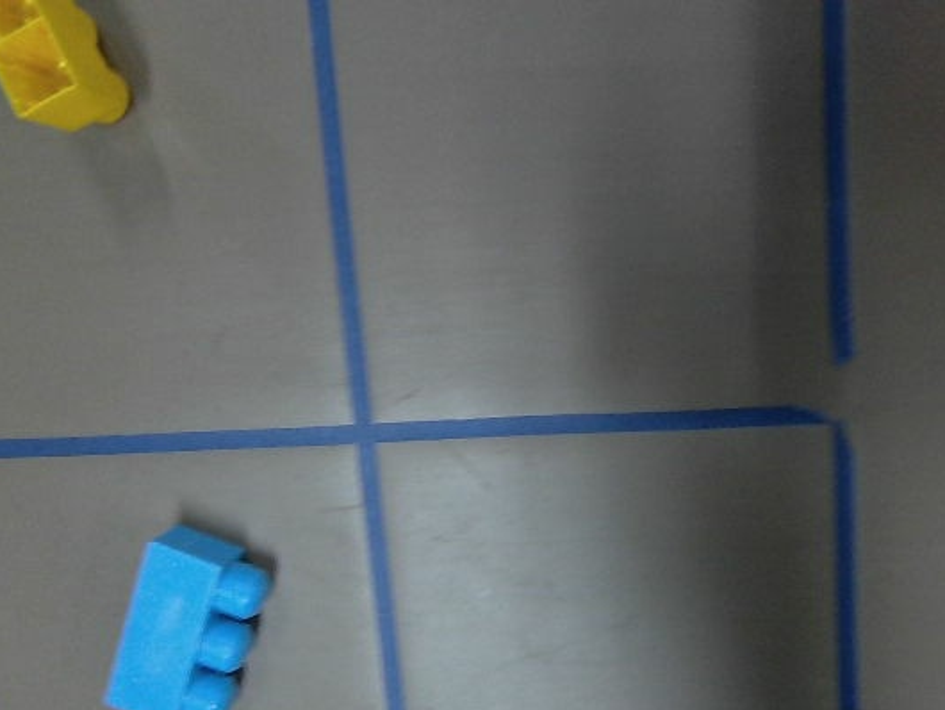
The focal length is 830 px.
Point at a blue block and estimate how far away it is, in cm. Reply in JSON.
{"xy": [186, 637], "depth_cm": 42.0}
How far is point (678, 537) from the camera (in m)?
0.422
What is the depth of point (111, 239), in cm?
41.3
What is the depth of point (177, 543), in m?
0.419
